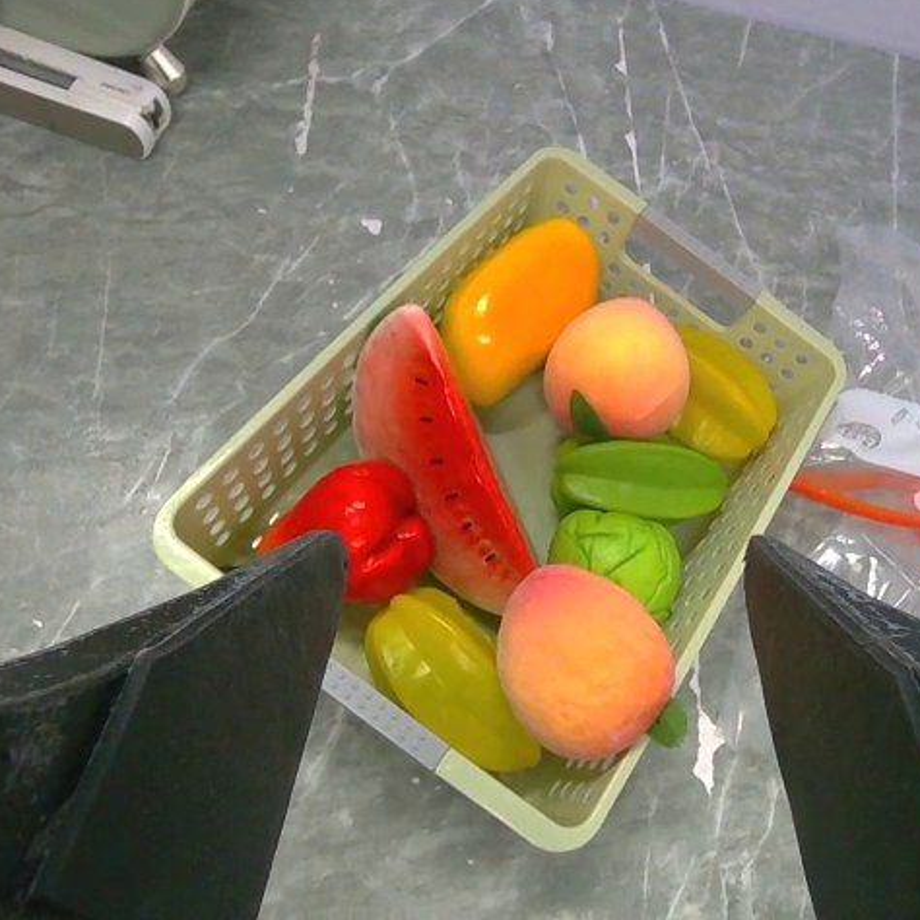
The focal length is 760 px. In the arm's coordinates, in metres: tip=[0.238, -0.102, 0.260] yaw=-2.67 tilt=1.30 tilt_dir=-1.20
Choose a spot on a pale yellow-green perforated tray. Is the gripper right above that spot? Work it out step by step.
Pale yellow-green perforated tray: pixel (556, 804)
Going straight down, the gripper lands at: (435, 683)
Gap right in the picture ≈ 0.053 m
Gap up in the picture ≈ -0.047 m
Picture right, in the arm's axes = (cos(yaw), sin(yaw)) = (cos(-2.67), sin(-2.67)) = (-0.891, -0.454)
Picture up, in the arm's axes = (-sin(yaw), cos(yaw)) = (0.454, -0.891)
Move = gap right · picture right + gap up · picture up = 0.053 · (-0.891, -0.454) + (-0.047) · (0.454, -0.891) = (-0.069, 0.018) m
New position = tip + move = (0.238, -0.102) + (-0.069, 0.018) = (0.169, -0.084) m
Distance to move = √((-0.069)² + 0.018²) = 0.071 m
Lined up (within 0.02 m)? 0.071 ≥ 0.02, so no
